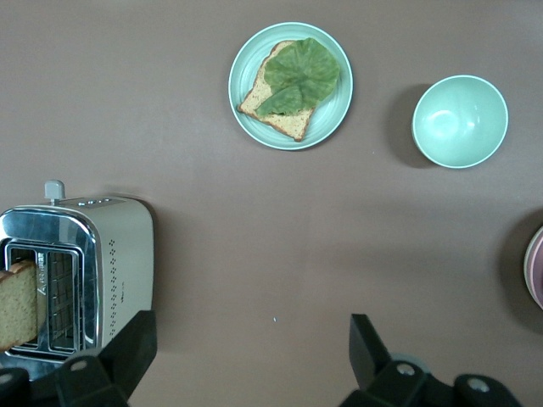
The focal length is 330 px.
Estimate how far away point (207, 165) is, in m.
0.574
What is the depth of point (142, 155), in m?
0.582
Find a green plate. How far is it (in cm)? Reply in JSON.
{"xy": [241, 93], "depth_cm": 54.3}
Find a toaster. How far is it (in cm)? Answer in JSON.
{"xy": [85, 271], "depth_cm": 42.6}
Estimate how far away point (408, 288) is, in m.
0.567
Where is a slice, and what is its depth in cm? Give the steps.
Location: (18, 303)
Edges: (19, 262), (19, 344)
Apparent size = 344 - 262 = 82 px
Physical size ≈ 11.0 cm
Depth = focal length · physical size / apparent size = 330 · 11.0 / 82 = 44.3 cm
